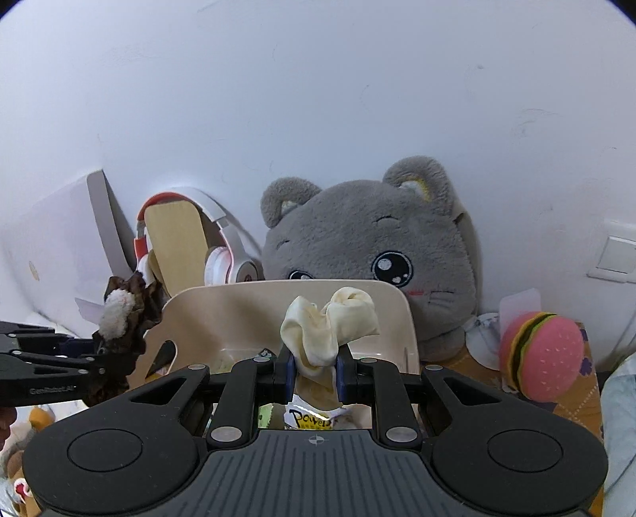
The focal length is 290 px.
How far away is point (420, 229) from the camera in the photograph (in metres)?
0.277

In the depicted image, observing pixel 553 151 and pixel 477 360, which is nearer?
pixel 553 151

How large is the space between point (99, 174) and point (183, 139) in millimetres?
230

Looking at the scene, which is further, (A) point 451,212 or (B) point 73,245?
(B) point 73,245

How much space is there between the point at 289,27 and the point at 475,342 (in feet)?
1.400

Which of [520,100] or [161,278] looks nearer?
[520,100]

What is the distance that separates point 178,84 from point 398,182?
11.70 inches

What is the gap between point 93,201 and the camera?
0.416 meters

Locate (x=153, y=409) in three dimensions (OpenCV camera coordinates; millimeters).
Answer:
(-40, 32, 61)

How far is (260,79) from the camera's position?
0.878ft

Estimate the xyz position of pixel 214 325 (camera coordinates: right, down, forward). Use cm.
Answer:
(-13.8, 6.3, 38.9)

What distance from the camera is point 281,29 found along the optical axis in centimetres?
22.4

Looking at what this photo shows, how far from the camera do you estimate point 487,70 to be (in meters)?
0.191

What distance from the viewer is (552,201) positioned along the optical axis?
242 millimetres

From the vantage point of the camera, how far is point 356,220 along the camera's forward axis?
0.287 metres

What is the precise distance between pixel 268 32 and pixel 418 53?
0.154m

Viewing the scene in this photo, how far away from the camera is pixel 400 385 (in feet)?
0.263

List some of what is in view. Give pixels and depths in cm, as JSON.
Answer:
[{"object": "pink burger plush", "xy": [541, 354], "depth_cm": 20.9}, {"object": "cream scrunchie", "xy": [330, 322], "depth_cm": 12.2}, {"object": "grey plush cat", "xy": [370, 247], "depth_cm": 29.0}]
